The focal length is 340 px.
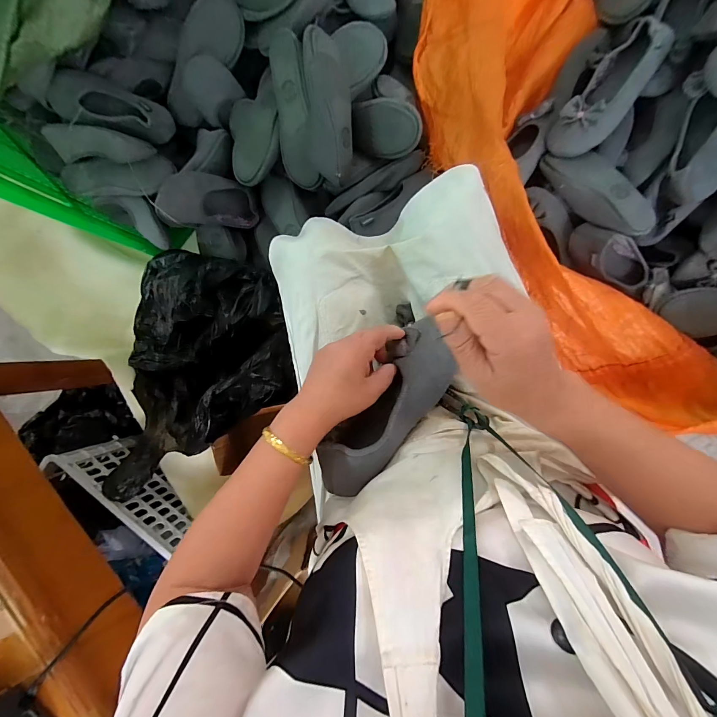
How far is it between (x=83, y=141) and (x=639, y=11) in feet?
3.68

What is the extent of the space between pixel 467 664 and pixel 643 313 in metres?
0.68

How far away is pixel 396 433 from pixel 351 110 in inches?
25.16

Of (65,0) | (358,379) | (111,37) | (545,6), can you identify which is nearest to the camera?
(358,379)

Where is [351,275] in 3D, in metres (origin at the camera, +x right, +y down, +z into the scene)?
(-0.010, -0.111, 0.454)

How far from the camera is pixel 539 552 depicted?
199 millimetres

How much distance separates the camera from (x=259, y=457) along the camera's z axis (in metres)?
0.34

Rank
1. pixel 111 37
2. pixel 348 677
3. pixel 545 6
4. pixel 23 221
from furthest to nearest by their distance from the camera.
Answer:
1. pixel 23 221
2. pixel 545 6
3. pixel 111 37
4. pixel 348 677

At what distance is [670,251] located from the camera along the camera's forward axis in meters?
0.68

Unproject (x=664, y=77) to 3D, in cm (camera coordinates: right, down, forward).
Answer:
(57.4, -52.7, 63.2)

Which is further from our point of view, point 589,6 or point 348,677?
point 589,6

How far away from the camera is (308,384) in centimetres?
35.5

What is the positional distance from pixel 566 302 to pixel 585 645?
1.943 feet

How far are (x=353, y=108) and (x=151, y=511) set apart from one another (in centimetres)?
96.1

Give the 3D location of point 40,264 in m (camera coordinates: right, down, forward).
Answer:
(-0.915, -0.270, 0.968)

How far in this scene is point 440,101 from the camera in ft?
2.19

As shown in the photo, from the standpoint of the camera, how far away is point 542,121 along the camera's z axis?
694 millimetres

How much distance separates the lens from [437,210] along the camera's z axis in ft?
1.41

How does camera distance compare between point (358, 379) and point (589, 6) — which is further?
point (589, 6)

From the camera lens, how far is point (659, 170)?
24.65 inches

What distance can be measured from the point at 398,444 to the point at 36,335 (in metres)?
1.09

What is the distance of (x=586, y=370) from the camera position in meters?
0.72

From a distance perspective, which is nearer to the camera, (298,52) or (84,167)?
(298,52)
